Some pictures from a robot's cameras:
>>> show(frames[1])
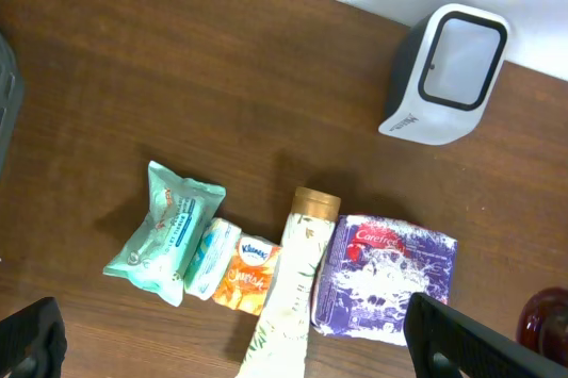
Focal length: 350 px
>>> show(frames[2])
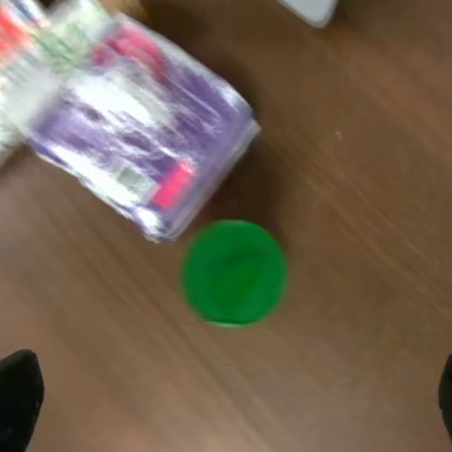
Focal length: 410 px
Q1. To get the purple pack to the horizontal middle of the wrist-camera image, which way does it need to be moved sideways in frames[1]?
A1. left

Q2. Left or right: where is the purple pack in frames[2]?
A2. left

